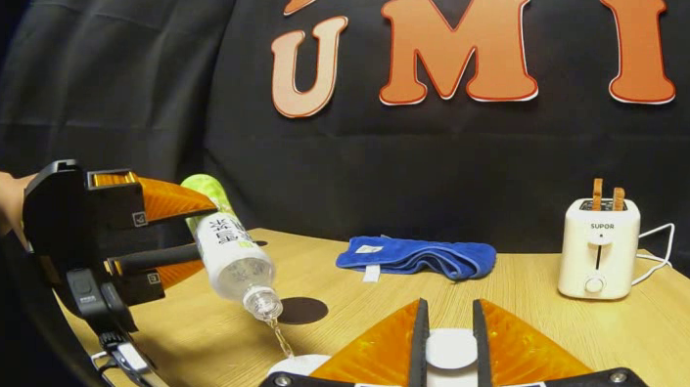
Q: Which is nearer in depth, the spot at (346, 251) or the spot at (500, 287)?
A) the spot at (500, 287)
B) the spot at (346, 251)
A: A
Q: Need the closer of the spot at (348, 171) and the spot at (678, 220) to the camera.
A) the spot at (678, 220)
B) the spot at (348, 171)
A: A
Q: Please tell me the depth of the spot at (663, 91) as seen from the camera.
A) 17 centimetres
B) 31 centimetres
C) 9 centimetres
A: B
